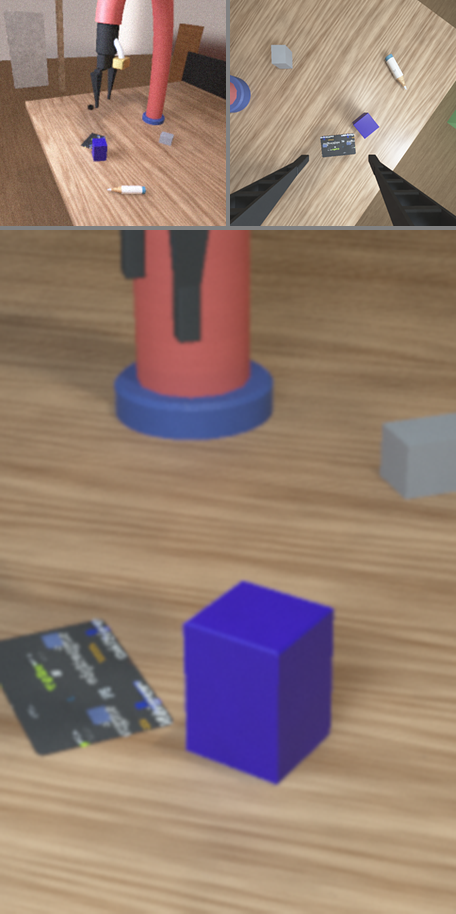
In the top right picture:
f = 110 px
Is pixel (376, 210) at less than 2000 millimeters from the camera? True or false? True.
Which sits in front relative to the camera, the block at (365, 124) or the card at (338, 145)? The block.
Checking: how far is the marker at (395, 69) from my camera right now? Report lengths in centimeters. 24.3 centimeters.
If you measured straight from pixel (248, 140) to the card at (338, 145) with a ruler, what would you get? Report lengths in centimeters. 22.5 centimeters.
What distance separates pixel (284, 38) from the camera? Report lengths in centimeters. 27.6 centimeters.
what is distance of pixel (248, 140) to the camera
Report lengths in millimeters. 286 millimeters.
